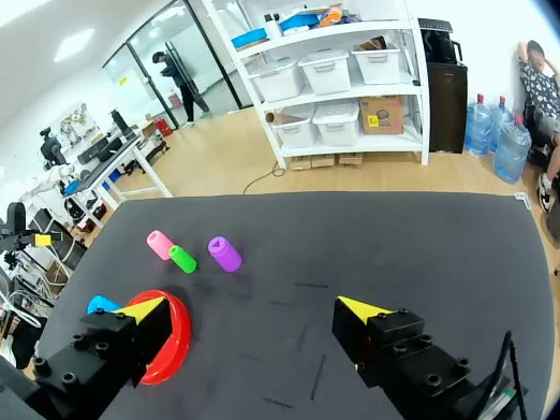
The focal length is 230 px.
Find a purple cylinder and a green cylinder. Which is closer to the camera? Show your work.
Purple cylinder: at (221, 249), depth ≈ 32.9 cm
Green cylinder: at (182, 260), depth ≈ 37.1 cm
Depths: 32.9 < 37.1
Closer: purple cylinder
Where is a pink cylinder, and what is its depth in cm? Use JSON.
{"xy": [157, 240], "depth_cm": 41.3}
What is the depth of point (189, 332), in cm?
30.3
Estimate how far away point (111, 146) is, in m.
1.540
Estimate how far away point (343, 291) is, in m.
0.267
